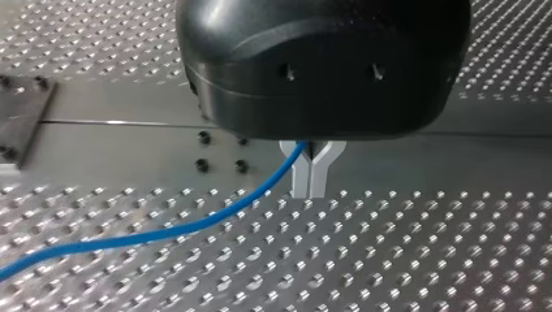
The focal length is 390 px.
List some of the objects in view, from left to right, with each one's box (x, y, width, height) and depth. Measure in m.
- black bolt: [0, 146, 17, 15]; 0.286 m
- metal plate: [0, 75, 55, 95]; 0.324 m
- black bolt: [0, 75, 10, 15]; 0.332 m
- black bolt: [34, 75, 14, 15]; 0.335 m
- black bolt: [195, 159, 15, 14]; 0.303 m
- black bolt: [198, 131, 13, 13]; 0.326 m
- black bolt: [236, 160, 13, 14]; 0.307 m

